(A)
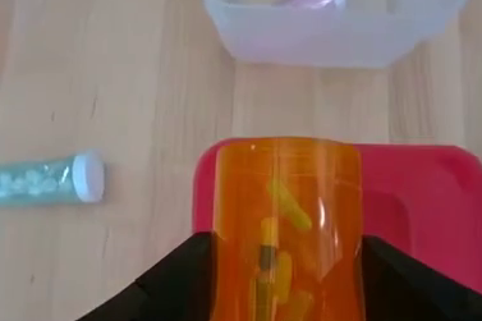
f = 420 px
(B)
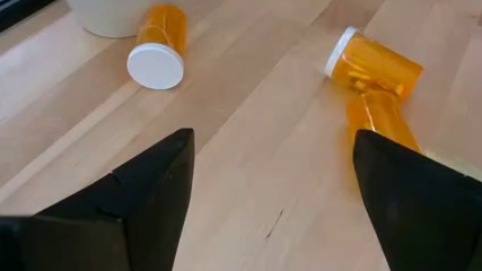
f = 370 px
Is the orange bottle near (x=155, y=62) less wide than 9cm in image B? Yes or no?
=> yes
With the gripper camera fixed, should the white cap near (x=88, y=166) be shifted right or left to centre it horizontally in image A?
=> right
